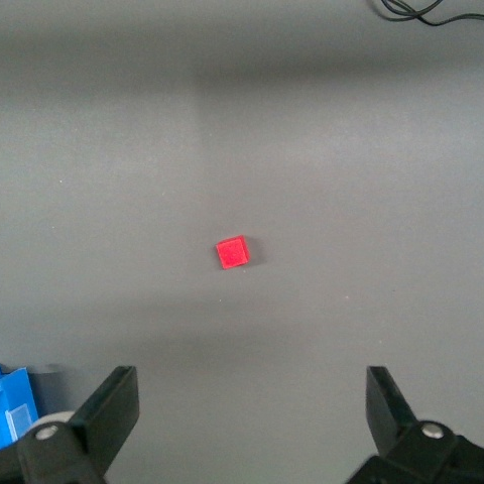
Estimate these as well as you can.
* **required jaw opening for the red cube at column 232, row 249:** 4.3 centimeters
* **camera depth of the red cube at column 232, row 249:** 56.4 centimeters
